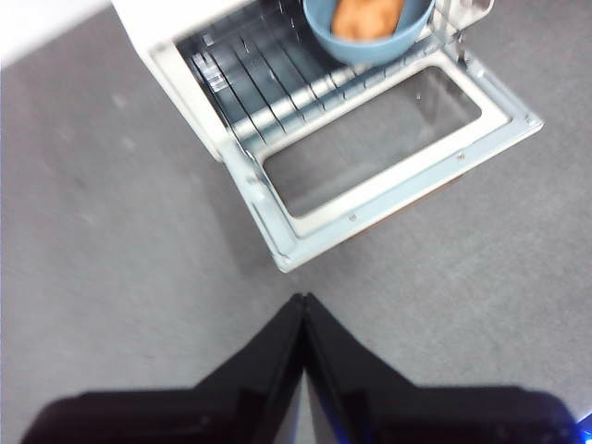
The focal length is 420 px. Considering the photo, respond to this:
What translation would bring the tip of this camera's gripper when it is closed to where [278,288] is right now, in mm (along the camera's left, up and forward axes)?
(26, -38, 309)

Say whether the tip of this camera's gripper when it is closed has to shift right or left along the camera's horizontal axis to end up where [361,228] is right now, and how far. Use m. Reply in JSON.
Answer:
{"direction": "right", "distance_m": 0.053}

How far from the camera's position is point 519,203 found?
1.391 feet

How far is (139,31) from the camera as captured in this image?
12.04 inches

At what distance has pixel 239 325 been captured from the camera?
0.424 metres

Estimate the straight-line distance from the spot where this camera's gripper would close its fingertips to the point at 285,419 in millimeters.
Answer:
34

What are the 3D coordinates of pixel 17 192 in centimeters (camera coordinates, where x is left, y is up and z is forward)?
(35.8, 3.7, 52.8)

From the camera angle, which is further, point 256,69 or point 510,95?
point 256,69

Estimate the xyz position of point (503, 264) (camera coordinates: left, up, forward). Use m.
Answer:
(-0.192, -0.040, 0.405)

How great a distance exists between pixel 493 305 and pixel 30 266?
50.1 centimetres

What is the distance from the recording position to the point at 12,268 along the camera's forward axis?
1.608 feet

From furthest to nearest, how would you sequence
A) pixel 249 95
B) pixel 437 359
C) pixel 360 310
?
pixel 249 95 > pixel 360 310 > pixel 437 359

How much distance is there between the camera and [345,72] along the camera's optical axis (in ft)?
1.505

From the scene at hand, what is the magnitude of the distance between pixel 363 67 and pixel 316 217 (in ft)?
0.593

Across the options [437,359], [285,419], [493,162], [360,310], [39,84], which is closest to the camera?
[285,419]

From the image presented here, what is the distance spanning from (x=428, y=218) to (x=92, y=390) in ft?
1.253

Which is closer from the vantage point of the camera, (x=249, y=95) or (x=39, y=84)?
(x=249, y=95)

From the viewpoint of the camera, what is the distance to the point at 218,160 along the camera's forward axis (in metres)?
0.499

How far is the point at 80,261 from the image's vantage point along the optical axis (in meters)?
0.479

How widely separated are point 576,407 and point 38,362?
0.517m

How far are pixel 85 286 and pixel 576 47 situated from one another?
61.3 centimetres

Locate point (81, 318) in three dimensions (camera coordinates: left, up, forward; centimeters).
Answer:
(23.8, -10.3, 45.4)

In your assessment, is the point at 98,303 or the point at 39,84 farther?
the point at 39,84

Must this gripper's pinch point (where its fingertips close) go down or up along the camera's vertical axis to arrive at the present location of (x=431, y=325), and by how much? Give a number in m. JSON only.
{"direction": "down", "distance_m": 0.067}

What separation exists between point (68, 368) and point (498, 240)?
453 millimetres

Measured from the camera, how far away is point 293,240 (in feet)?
1.308

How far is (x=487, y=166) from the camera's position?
1.453ft
